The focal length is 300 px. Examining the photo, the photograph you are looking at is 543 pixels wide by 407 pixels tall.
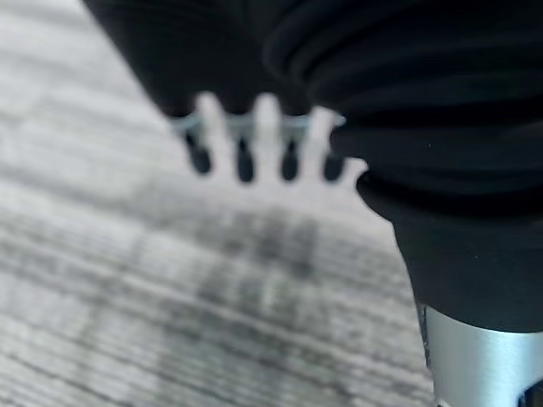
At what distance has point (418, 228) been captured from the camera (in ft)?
0.23

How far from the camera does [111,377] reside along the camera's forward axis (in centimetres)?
19.4

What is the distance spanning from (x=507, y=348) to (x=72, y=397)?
0.24m

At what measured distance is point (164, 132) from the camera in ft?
1.13

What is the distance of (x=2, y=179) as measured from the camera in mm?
297

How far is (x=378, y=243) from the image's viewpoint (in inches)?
10.31

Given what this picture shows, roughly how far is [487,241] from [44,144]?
1.296 ft

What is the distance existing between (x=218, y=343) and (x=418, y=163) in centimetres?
19.5

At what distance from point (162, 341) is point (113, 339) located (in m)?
0.03

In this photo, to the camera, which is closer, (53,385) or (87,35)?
(53,385)

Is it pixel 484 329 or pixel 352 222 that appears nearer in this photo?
pixel 484 329

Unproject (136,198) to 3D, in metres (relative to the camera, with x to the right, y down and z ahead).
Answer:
(-0.127, -0.004, 0.287)

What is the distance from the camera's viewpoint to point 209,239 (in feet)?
0.86

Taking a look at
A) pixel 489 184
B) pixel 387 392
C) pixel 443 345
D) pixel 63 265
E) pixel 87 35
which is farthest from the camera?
pixel 87 35

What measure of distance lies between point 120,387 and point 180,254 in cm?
10.1

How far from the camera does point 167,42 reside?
0.10 m

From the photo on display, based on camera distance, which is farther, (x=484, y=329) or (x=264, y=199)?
(x=264, y=199)

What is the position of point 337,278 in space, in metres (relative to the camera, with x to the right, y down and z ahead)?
(0.055, 0.062, 0.241)

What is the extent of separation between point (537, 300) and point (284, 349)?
0.17m

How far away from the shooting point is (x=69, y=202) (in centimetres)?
28.2

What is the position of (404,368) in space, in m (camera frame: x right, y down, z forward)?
(0.094, 0.117, 0.199)

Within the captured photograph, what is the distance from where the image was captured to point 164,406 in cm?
18.4

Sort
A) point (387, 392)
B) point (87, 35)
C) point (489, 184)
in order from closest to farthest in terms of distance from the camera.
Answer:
point (489, 184) → point (387, 392) → point (87, 35)
